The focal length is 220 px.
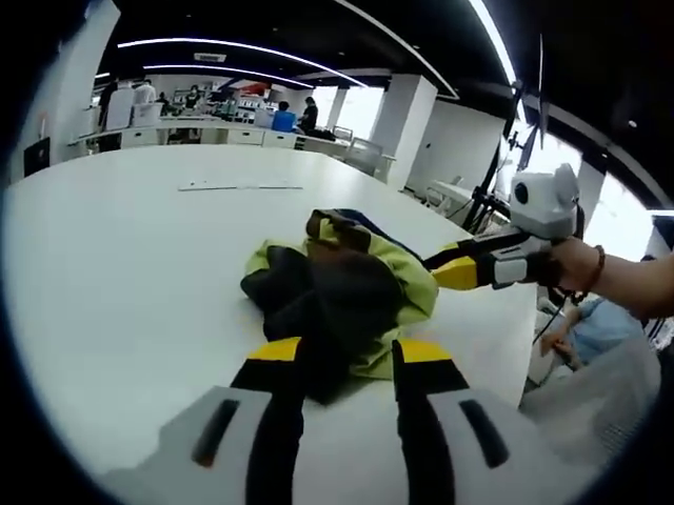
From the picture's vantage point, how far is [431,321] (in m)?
0.23

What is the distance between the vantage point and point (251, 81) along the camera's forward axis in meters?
4.95

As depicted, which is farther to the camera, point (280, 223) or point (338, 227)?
point (280, 223)

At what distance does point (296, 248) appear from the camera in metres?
0.20

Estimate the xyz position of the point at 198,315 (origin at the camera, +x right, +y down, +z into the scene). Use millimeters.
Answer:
(-124, 56, 149)

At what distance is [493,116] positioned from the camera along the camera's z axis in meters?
3.41

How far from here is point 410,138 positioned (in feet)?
13.34

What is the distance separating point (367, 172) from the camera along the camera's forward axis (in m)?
2.74

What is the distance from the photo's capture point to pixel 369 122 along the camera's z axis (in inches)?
196.83

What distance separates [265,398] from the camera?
0.06m

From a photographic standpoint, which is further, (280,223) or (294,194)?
(294,194)

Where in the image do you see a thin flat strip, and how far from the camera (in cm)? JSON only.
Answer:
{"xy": [239, 186], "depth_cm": 40.9}

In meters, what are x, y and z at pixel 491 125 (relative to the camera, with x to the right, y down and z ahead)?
(3.112, -2.642, 3.497)

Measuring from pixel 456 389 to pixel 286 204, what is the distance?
0.39 metres

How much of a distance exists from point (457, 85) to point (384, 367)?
5.16 metres

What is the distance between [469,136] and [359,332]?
17.263 ft

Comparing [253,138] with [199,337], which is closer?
[199,337]

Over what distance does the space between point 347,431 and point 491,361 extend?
0.19m

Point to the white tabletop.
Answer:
(116, 253)
